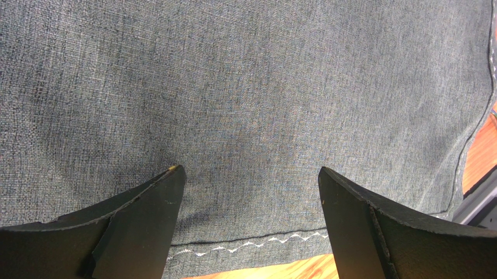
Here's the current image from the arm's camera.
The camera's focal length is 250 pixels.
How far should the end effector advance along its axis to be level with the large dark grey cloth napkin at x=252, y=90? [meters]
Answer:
0.055 m
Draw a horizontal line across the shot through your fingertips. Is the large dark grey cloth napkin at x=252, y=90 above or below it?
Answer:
above
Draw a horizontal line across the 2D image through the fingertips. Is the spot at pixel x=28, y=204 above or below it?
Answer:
below
